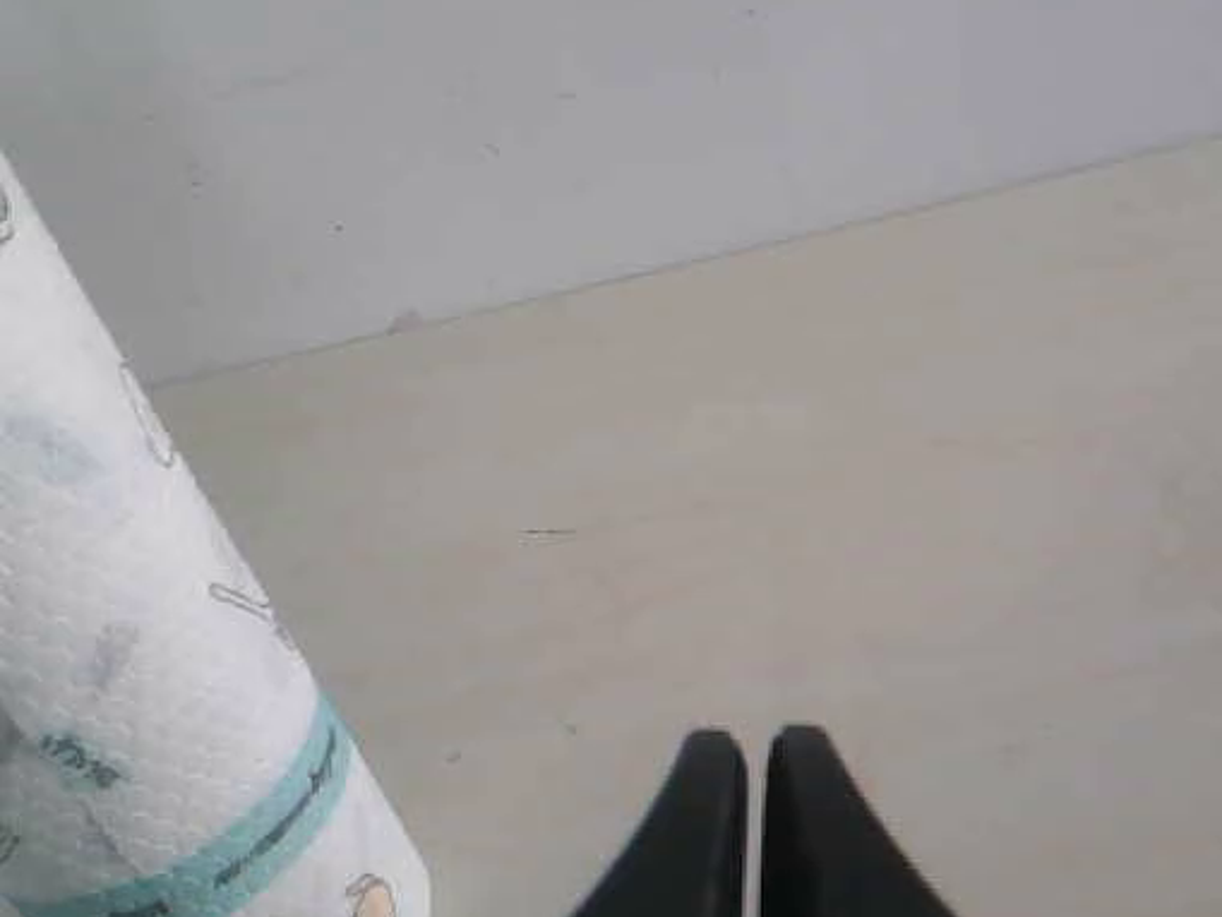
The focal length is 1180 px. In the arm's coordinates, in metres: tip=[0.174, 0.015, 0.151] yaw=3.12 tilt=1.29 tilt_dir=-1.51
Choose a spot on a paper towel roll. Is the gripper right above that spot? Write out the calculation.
Paper towel roll: pixel (205, 848)
Going straight down, the gripper lands: below the picture
Error right in the picture ≈ -0.153 m
Error up in the picture ≈ 0.092 m
Picture right, in the arm's axes = (cos(yaw), sin(yaw)) = (cos(3.12), sin(3.12)) = (-1.000, 0.022)
Picture up, in the arm's axes = (-sin(yaw), cos(yaw)) = (-0.022, -1.000)
Move = error right × picture right + error up × picture up = -0.153 × (-1.000, 0.022) + 0.092 × (-0.022, -1.000) = (0.151, -0.095) m
Goal = tip + move = (0.174, 0.015) + (0.151, -0.095) = (0.325, -0.080) m
Length of the move = √(0.151² + (-0.095)²) = 0.178 m
Lined up (within 0.02 m)? 0.178 ≥ 0.02, so no
